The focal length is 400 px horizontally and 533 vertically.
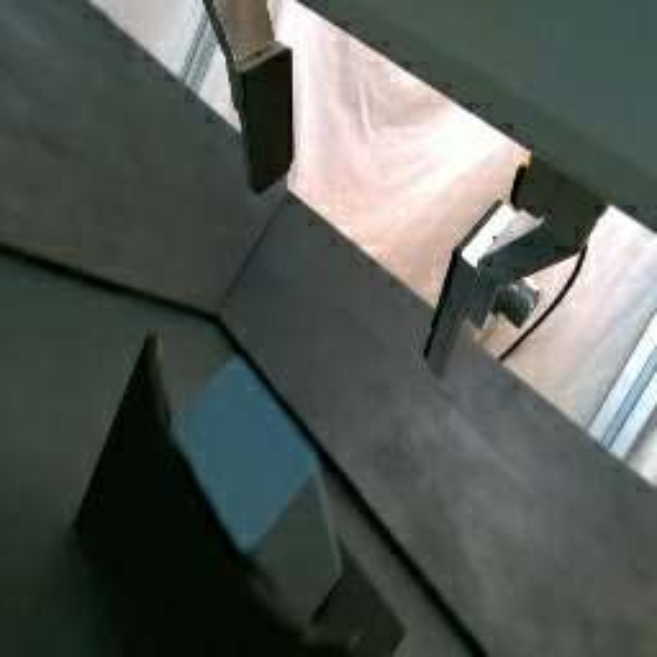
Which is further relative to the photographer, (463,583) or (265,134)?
(463,583)

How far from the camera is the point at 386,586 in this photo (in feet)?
0.946

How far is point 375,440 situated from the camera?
37.7 centimetres

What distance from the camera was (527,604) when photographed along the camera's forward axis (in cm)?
30.0

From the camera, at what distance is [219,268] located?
48.2cm

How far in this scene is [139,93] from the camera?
1.358 feet

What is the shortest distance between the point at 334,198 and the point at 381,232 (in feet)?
0.352

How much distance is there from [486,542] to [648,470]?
0.214 metres

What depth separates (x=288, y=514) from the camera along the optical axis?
13.0cm

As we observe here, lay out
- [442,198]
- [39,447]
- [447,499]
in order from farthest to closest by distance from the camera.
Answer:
[442,198] → [447,499] → [39,447]

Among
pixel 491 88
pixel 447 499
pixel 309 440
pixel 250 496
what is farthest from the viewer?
pixel 309 440

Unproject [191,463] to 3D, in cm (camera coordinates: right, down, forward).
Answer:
(-4.5, 3.4, 13.9)

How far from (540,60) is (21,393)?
9.95 inches

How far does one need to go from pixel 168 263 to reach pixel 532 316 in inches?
17.40

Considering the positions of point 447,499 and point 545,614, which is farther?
point 447,499

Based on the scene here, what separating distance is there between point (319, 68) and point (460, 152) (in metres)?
0.316

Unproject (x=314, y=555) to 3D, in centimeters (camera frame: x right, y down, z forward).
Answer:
(-0.3, 6.9, 16.4)

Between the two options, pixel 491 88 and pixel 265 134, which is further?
pixel 265 134

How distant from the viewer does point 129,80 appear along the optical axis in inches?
15.99

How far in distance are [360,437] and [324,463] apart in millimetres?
38

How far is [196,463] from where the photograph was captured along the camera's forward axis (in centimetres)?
13.8

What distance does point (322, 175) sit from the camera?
724 millimetres

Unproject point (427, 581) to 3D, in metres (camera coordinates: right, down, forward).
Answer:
(0.083, 0.146, 0.312)
